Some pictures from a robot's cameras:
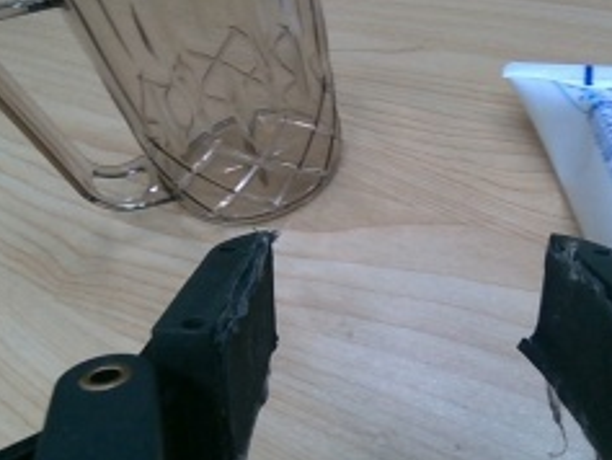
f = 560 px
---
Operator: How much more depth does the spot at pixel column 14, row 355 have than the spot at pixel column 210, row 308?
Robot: That's about 11.3 cm.
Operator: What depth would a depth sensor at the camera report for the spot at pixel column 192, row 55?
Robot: Maybe 15.7 cm.
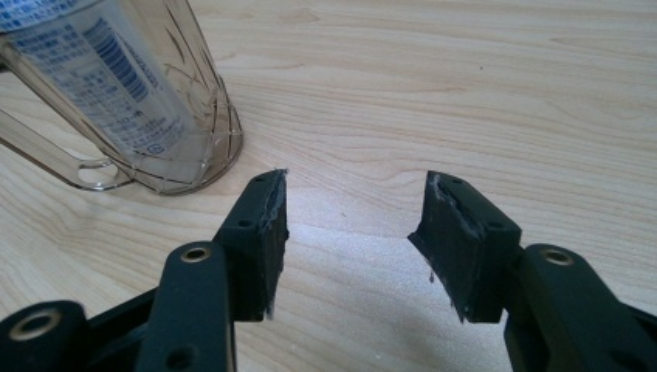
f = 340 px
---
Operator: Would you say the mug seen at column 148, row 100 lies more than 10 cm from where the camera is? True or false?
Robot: true
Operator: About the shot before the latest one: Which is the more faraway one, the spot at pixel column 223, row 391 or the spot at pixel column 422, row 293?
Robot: I'd go with the spot at pixel column 422, row 293.
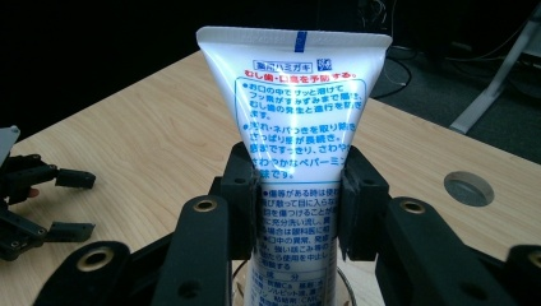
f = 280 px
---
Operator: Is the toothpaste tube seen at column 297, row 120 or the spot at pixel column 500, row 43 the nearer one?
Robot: The toothpaste tube seen at column 297, row 120 is closer to the camera.
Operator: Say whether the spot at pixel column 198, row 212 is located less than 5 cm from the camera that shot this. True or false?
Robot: false
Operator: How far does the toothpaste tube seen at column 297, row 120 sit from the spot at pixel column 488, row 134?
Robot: Just about 155.9 cm.
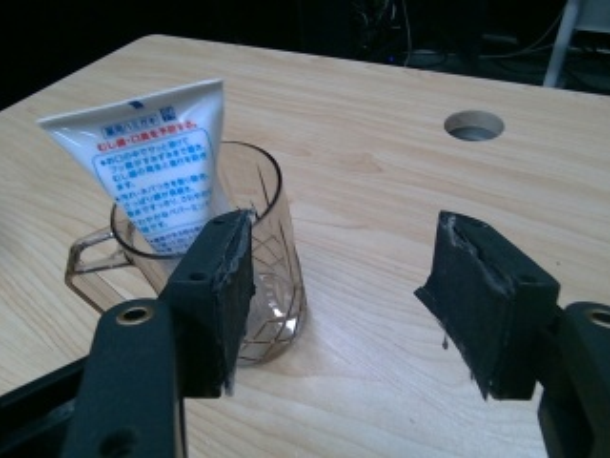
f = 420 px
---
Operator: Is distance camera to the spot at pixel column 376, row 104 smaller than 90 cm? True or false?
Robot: true
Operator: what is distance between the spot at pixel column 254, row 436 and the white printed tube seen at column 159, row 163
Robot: I get 14.1 cm.
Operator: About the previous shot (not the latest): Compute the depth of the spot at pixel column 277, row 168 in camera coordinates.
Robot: The spot at pixel column 277, row 168 sits about 8.5 cm away.
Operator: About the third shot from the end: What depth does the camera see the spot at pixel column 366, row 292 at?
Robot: Around 14.0 cm.
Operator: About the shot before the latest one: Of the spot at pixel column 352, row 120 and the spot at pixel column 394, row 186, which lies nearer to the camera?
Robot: The spot at pixel column 352, row 120, by the look of it.
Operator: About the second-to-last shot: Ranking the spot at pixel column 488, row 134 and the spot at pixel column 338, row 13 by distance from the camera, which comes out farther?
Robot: the spot at pixel column 338, row 13
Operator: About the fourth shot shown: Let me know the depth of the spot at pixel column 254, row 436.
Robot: 20.5 cm.
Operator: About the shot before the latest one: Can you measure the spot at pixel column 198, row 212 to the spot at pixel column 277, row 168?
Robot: ~2.7 cm
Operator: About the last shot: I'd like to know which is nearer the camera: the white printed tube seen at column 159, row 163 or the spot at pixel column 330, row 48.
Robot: The white printed tube seen at column 159, row 163, I think.
